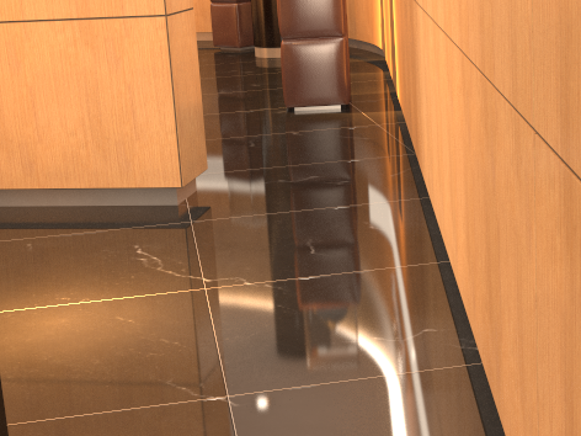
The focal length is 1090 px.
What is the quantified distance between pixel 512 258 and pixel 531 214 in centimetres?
30

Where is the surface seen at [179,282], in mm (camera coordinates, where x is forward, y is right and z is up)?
(4244, -427, -248)

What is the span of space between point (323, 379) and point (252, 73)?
7095 millimetres

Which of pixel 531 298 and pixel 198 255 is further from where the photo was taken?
pixel 198 255

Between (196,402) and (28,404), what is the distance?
497 mm

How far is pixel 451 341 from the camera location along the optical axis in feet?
11.4

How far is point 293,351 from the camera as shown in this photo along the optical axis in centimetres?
348

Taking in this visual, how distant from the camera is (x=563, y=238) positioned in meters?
1.71

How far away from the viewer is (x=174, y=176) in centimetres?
533

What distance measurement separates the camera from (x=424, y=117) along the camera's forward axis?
4915 mm

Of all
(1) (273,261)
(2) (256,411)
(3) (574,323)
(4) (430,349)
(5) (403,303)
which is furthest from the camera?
(1) (273,261)

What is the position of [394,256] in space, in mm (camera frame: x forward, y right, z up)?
(4368, 418, -155)

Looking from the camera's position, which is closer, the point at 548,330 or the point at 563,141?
the point at 563,141

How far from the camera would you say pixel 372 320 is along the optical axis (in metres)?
3.69

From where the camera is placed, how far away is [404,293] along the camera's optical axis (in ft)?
12.9

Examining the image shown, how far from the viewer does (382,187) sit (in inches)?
216

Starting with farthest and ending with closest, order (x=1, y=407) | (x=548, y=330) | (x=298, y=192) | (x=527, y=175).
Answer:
1. (x=298, y=192)
2. (x=1, y=407)
3. (x=527, y=175)
4. (x=548, y=330)

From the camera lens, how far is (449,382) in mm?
3165

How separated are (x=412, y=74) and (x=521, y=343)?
350cm

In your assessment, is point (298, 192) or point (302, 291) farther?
point (298, 192)

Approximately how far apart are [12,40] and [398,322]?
267 cm

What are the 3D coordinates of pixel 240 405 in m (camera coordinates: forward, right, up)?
(3.12, -0.14, -0.53)

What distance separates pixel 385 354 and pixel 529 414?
124cm
